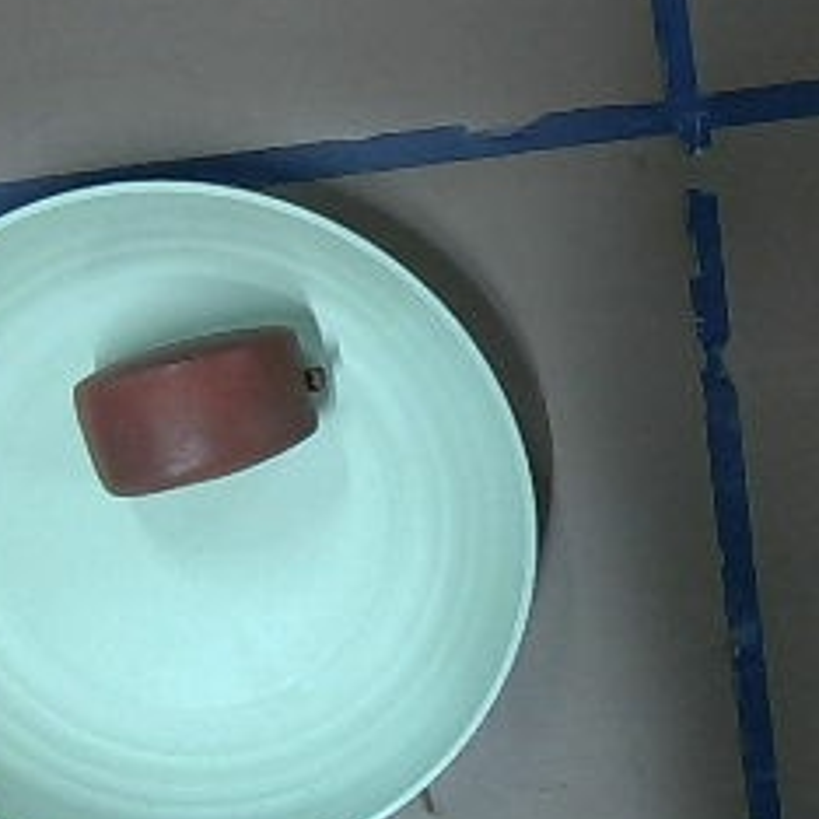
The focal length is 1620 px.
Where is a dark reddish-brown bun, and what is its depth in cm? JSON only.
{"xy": [194, 414], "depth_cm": 42.7}
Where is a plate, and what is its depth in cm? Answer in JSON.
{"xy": [180, 722], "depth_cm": 48.5}
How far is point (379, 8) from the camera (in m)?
0.455
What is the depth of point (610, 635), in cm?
49.1
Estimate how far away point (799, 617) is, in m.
0.493
